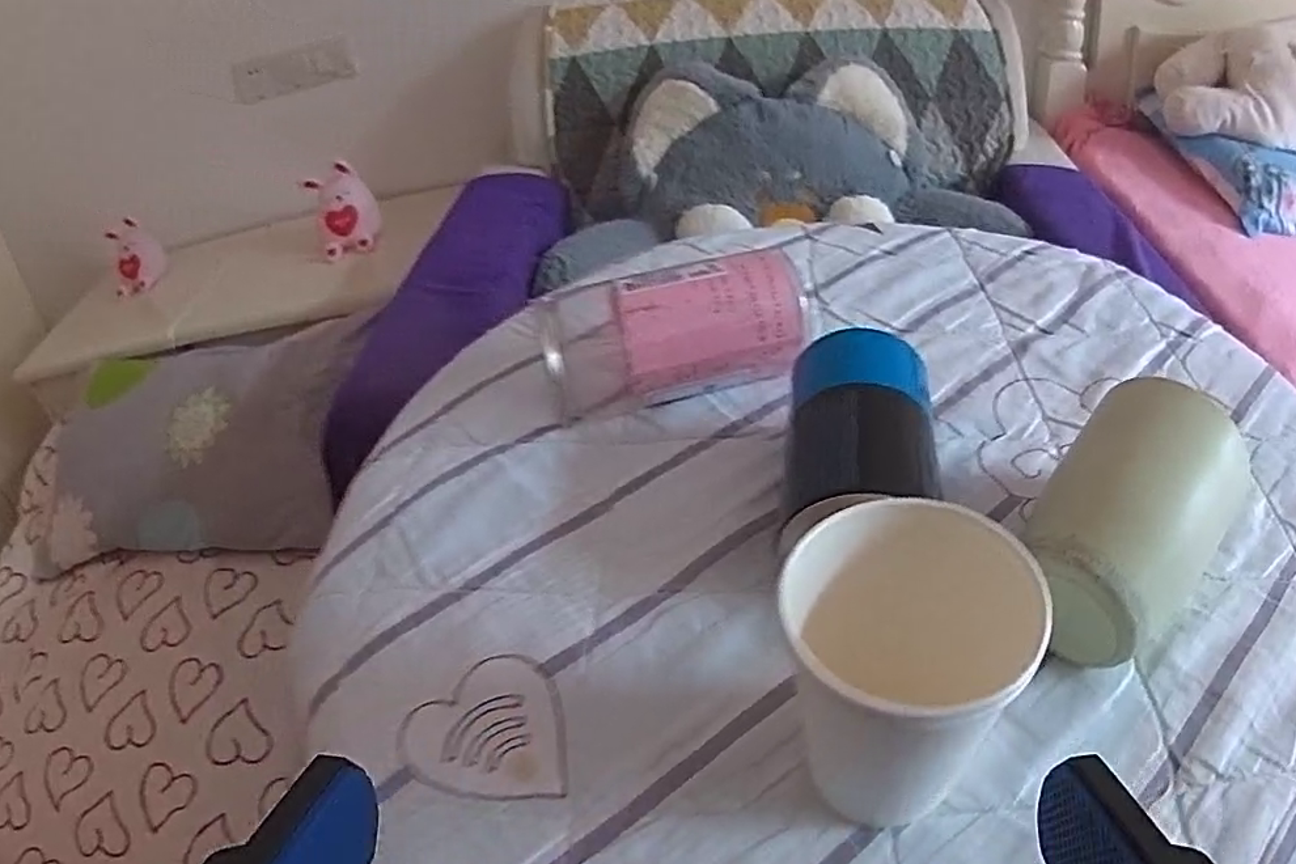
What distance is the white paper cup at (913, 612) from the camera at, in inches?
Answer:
Close to 8.3 in.
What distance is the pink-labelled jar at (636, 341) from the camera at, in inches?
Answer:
Close to 14.8 in.
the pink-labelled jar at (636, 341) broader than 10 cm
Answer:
No
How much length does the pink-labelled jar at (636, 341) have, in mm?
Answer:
About 133 mm, I think.
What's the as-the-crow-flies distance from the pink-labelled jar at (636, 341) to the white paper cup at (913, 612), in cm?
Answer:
That's roughly 21.8 cm.
